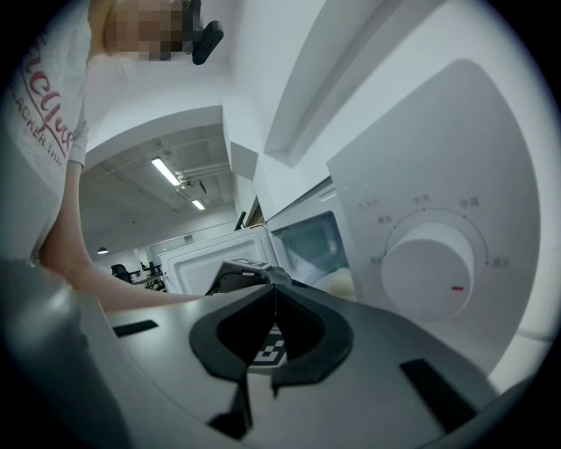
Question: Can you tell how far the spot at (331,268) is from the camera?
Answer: approx. 15.5 inches

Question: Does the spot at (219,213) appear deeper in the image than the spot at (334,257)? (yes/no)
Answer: yes

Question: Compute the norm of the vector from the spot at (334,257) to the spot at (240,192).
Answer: approx. 108.0 inches

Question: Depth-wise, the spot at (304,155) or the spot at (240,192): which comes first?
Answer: the spot at (304,155)

